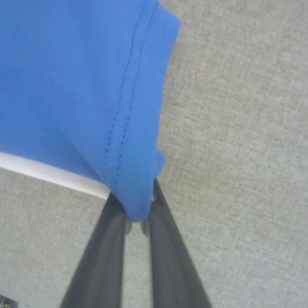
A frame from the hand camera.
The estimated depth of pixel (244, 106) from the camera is 12.5 centimetres.
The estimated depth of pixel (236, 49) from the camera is 12.0 centimetres.
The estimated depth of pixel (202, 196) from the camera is 13.6 centimetres.
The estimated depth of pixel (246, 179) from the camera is 13.3 centimetres.
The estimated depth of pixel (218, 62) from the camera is 12.1 centimetres.
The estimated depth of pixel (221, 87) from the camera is 12.4 centimetres.
